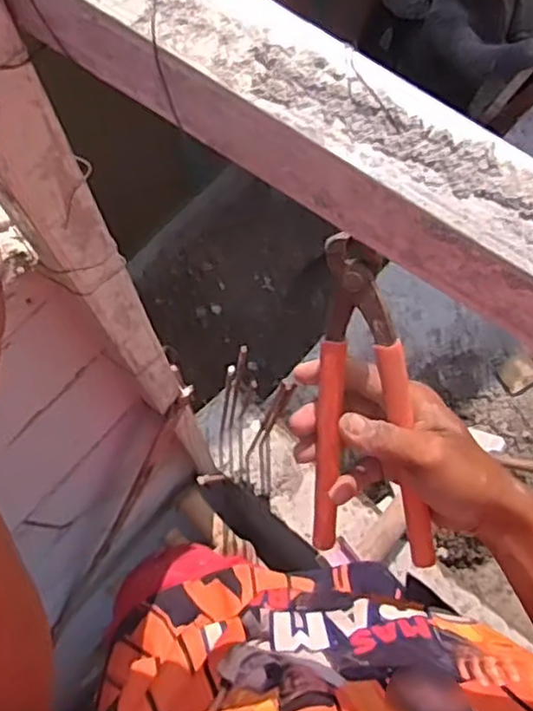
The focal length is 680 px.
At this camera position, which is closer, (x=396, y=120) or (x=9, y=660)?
(x=396, y=120)

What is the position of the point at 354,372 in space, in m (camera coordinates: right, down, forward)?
(0.057, 0.011, 0.436)

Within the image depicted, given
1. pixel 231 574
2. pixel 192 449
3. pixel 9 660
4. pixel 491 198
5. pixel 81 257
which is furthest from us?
pixel 192 449

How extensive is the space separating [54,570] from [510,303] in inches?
46.06

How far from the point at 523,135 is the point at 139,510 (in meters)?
1.904

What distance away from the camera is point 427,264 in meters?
0.215

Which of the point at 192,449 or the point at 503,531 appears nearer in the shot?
the point at 503,531

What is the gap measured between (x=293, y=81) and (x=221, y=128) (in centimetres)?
3.2

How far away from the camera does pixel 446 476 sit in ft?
1.298

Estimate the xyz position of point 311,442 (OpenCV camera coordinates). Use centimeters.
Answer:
(3.0, 5.7, 45.0)

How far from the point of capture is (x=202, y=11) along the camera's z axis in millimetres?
208

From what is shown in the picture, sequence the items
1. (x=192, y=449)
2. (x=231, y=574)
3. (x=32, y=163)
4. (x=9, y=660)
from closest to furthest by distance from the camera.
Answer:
1. (x=32, y=163)
2. (x=9, y=660)
3. (x=231, y=574)
4. (x=192, y=449)

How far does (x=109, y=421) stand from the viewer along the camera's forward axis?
2.563 feet

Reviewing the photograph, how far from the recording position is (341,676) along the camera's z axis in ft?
1.159

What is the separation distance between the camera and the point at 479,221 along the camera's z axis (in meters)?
0.192

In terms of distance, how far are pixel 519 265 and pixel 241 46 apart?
10.4 cm

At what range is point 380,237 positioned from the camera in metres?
0.216

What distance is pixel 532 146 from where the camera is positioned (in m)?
2.432

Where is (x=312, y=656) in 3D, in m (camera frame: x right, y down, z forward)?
(0.026, 0.169, 0.383)

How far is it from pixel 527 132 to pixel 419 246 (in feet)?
8.244

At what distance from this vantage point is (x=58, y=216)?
1.108ft

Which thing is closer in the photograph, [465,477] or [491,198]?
[491,198]

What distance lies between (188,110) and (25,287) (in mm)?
258
